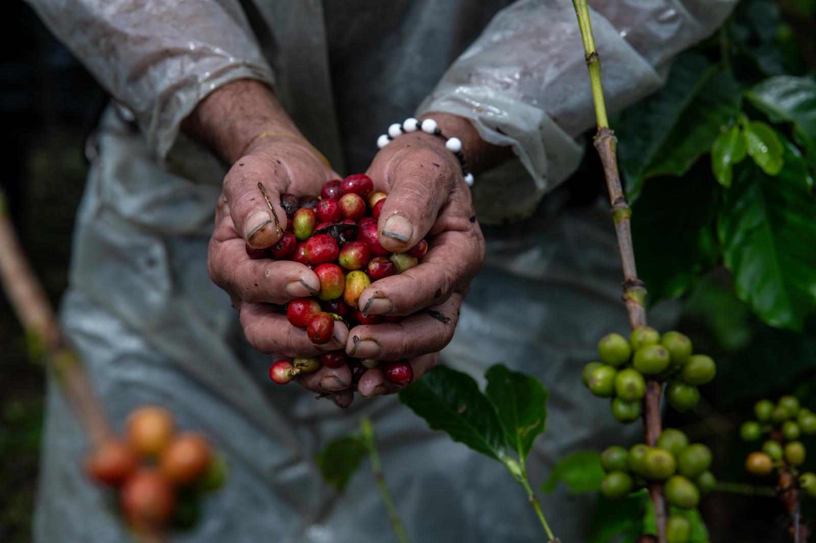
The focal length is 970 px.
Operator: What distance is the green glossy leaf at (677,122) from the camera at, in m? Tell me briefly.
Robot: 0.54 m.
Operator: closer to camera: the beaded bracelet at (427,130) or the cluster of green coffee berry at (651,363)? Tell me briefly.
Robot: Looks like the cluster of green coffee berry.
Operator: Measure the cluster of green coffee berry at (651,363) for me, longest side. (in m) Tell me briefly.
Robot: It's about 0.05 m long.
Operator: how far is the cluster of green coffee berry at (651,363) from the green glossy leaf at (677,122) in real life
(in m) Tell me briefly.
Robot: Around 0.22 m.
